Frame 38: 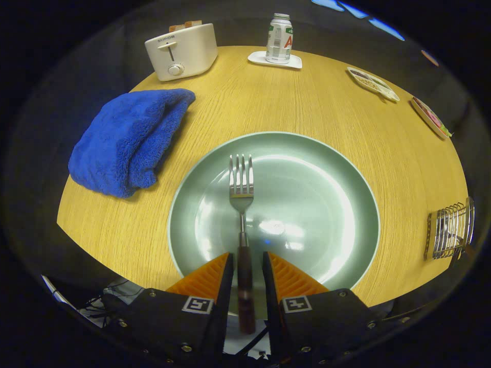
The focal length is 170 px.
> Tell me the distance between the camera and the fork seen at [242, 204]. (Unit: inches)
Close to 6.0 inches.
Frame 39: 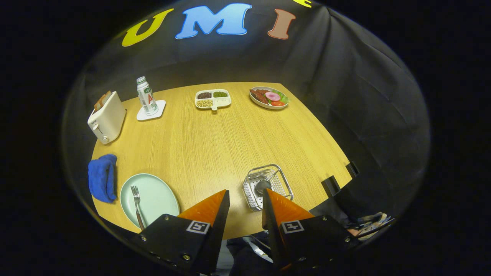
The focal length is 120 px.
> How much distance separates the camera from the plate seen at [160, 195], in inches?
Depth: 8.7 inches.
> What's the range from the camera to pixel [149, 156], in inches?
Around 11.5 inches.
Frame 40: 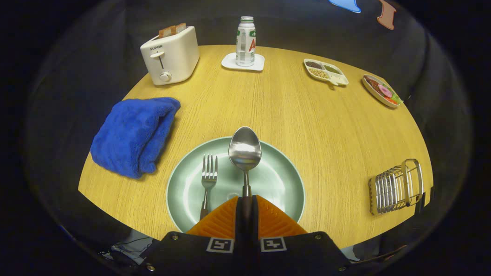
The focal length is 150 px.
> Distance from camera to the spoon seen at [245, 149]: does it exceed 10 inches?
No
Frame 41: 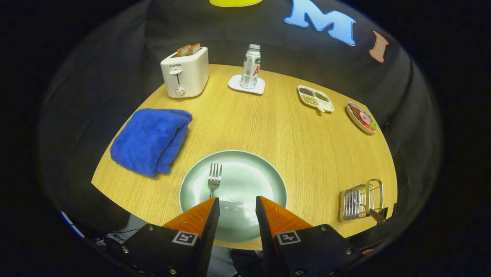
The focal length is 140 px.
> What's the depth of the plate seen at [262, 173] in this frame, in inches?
It's about 10.5 inches away.
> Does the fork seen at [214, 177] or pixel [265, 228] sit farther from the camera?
The fork seen at [214, 177] is the more distant one.
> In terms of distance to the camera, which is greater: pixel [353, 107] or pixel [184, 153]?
The more distant is pixel [353, 107].
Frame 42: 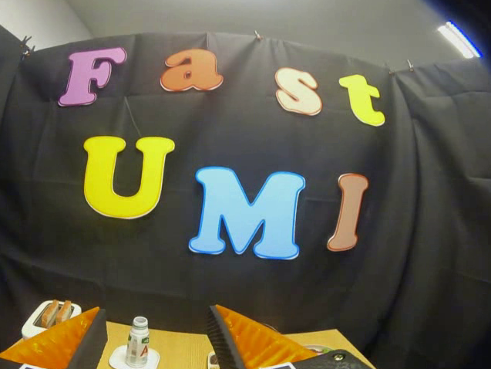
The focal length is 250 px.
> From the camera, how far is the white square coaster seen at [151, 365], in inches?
Depth: 17.9 inches.
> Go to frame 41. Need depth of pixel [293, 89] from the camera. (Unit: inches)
21.4 inches, roughly.
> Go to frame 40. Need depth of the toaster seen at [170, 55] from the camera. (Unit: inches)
Approximately 10.7 inches.
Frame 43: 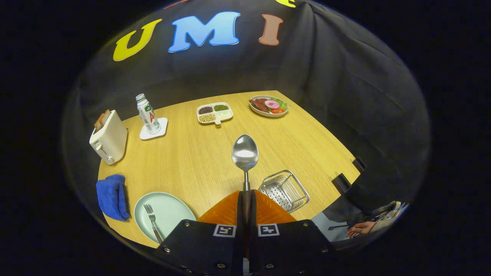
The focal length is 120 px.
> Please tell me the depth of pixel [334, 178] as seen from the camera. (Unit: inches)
Around 12.6 inches.
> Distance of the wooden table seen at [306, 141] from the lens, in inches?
17.8 inches.
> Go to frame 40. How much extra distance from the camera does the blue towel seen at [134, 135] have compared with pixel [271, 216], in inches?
About 3.5 inches further away.
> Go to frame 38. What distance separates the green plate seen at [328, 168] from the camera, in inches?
6.4 inches from the camera.
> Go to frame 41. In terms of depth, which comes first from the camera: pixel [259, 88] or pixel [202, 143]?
Pixel [202, 143] is nearer.
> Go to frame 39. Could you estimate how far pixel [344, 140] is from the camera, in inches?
Estimated at 23.5 inches.
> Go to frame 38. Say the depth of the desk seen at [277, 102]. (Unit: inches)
It's roughly 8.9 inches from the lens.
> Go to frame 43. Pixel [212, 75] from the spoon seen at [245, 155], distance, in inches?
Straight line: 24.2 inches.
